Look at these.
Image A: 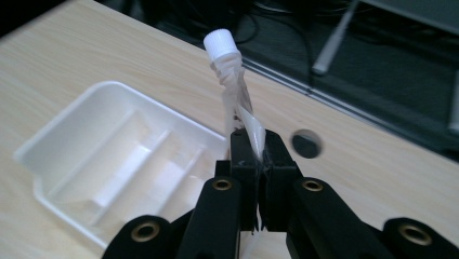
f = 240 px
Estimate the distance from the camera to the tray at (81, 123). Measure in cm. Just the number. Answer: 26.3
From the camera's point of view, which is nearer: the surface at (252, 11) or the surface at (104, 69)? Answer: surface at (104, 69)
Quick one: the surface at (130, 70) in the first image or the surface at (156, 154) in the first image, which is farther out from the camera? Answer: surface at (130, 70) in the first image
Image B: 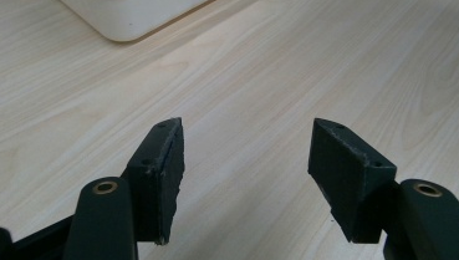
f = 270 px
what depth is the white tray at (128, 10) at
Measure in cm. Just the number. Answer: 19.7
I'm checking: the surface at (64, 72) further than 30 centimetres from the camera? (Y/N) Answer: N
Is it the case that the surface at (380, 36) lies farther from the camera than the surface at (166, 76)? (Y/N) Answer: Y
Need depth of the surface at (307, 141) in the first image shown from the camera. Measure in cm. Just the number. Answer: 35.8
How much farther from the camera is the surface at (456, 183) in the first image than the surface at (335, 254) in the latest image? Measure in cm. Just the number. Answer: 17.6
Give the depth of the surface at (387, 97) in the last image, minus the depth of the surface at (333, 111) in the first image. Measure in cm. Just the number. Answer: -16.1
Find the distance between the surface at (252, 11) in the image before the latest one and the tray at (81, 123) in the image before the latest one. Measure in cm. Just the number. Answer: 170.4
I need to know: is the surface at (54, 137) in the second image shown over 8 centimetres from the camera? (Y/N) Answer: Y
